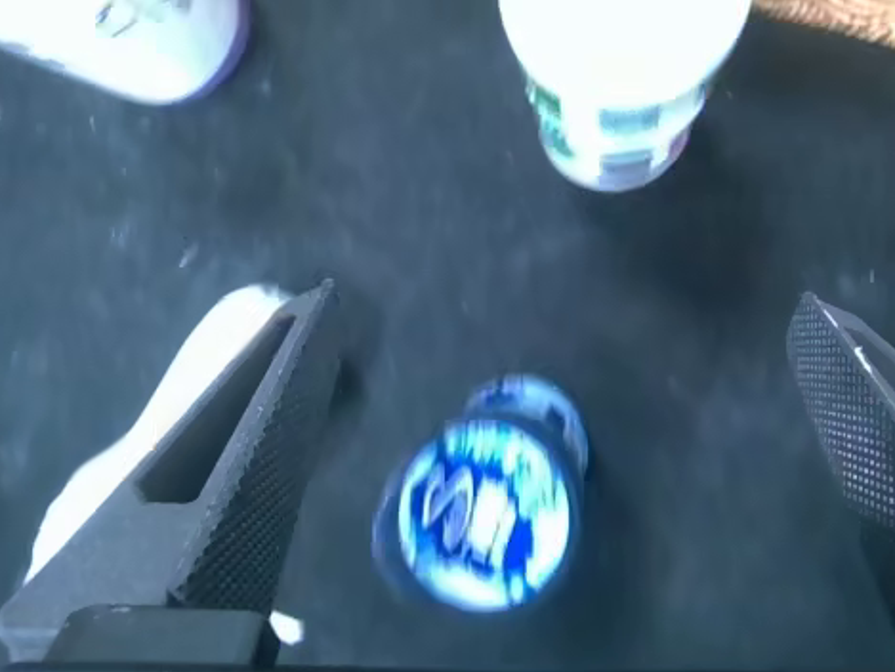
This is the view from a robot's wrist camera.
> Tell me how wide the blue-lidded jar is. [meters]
The real-world width of the blue-lidded jar is close to 0.042 meters.
